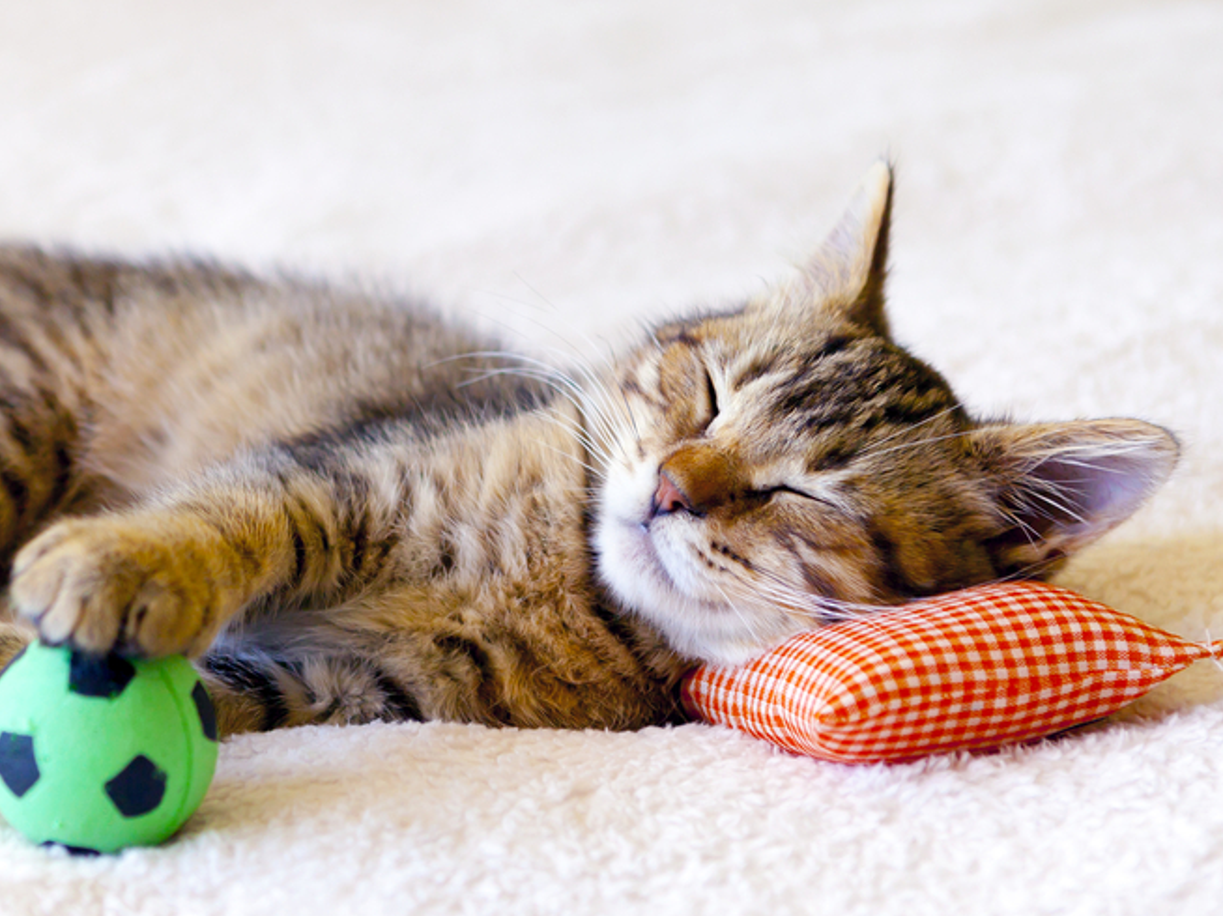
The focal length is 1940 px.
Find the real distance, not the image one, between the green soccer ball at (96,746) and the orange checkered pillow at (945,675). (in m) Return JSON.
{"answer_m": 0.16}
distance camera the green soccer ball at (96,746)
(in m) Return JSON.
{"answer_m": 0.34}
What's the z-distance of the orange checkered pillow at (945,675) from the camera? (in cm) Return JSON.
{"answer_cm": 37}
